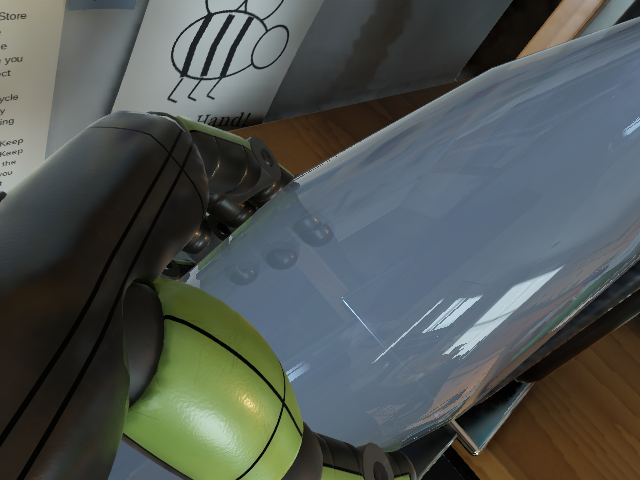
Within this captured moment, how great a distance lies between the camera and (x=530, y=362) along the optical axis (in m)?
0.30

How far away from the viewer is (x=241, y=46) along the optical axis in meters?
0.39

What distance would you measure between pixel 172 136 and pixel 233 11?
10.10 inches

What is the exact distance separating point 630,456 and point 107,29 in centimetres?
41.8

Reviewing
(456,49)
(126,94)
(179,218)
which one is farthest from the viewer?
(456,49)

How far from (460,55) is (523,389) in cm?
43.2

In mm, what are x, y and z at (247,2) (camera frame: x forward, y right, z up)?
(360, -44, 145)

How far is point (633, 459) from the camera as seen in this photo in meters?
0.40

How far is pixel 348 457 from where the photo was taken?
5.41 inches

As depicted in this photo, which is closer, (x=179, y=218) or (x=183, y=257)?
(x=179, y=218)

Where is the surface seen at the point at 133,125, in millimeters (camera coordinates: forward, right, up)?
(126, -40, 25)

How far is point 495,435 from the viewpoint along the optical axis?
1.155 feet

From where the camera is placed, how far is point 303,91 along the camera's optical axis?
1.619ft

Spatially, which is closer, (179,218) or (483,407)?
(179,218)

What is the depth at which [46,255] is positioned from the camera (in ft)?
0.28

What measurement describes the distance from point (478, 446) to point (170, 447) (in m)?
0.27

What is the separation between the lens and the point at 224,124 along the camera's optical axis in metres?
0.45

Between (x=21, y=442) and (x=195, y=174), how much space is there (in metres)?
0.07

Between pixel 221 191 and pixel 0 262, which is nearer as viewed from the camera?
pixel 0 262

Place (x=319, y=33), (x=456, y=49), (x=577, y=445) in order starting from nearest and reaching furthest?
(x=577, y=445)
(x=319, y=33)
(x=456, y=49)

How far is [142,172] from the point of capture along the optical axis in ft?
0.37

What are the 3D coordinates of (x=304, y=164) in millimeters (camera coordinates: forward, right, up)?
(441, -12, 57)

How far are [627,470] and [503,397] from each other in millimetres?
105
